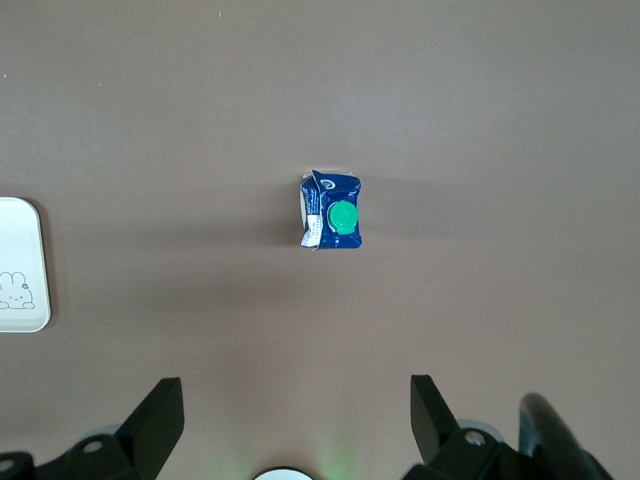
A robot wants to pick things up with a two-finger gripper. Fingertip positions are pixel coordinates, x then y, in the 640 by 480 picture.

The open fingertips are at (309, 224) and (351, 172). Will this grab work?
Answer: No

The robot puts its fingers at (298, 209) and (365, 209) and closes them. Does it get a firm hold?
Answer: Yes

